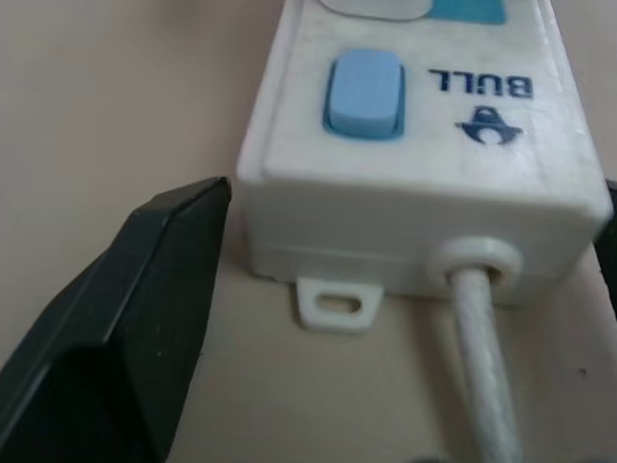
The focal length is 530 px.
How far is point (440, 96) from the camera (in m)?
0.087
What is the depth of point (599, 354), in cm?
9.2
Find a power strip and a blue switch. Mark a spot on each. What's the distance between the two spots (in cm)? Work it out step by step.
Power strip: pixel (415, 149), depth ≈ 7.9 cm
Blue switch: pixel (366, 99), depth ≈ 8.1 cm
Offset in the image plane ≈ 1.1 cm
Depth offset = 8.1 - 7.9 = 0.2 cm
Total distance = sqrt(offset in the image plane^2 + depth offset^2) = sqrt(1.1^2 + 0.2^2) = 1.1 cm
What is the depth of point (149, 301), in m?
0.066
